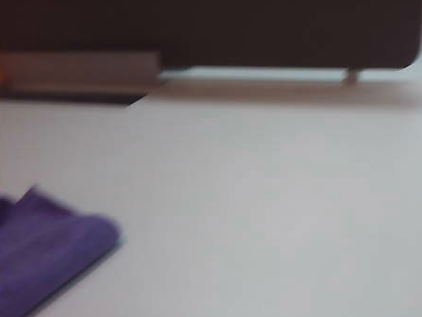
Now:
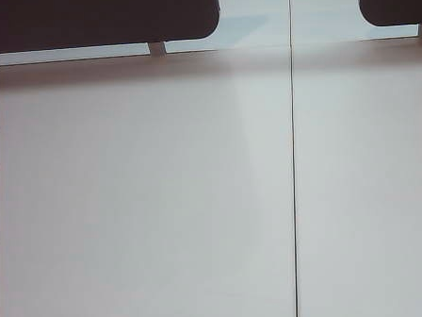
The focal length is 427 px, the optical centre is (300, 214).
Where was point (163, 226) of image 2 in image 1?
[362, 258]
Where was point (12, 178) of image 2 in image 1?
[228, 184]
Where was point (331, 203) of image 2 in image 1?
out of view
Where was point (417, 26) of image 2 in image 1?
out of view
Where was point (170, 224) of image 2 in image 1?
[370, 256]
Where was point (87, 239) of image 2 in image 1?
[292, 255]
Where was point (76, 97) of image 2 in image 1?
[280, 116]
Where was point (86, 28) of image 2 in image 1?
[294, 53]
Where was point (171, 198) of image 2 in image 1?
[370, 230]
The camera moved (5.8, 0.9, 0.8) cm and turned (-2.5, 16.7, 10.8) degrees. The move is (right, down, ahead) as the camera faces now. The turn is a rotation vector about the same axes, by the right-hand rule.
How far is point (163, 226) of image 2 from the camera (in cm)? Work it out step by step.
Same point in image 1: (362, 258)
Lens distortion: small
Without the rotation = (362, 258) rotated by (2.5, -16.7, -10.8) degrees = (243, 239)
Disparity in x = 243 - 163 = 80 px
Pixels from centre = 243 - 300 = -57 px
Depth = (focal length × move right - pixels from centre × move ahead) / disparity = (427 × 5.8 - (-57) × 0.8) / 80 = (2476.6 - (-45.6)) / 80 = 2522.2 / 80 = 31.5 cm
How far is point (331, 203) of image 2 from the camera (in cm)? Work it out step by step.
Same point in image 1: out of view, so can't triangulate
Estimated depth ≈ 32.8 cm
